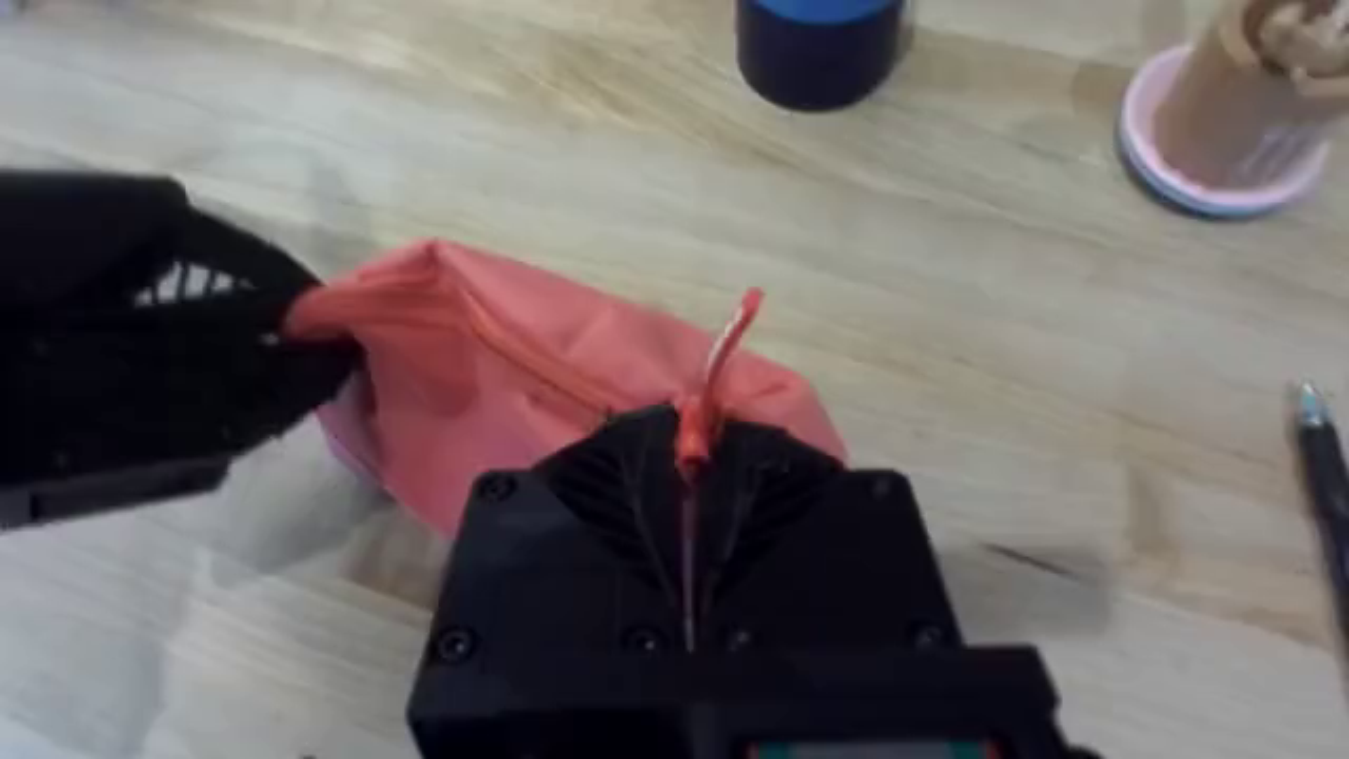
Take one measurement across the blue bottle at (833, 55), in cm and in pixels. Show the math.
Actual size ≈ 7.3 cm
Endpoints: (736, 55), (898, 55)
Apparent size = 898 - 736 = 162 px
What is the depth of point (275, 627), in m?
0.305
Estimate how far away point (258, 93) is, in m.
0.389
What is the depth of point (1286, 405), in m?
0.300
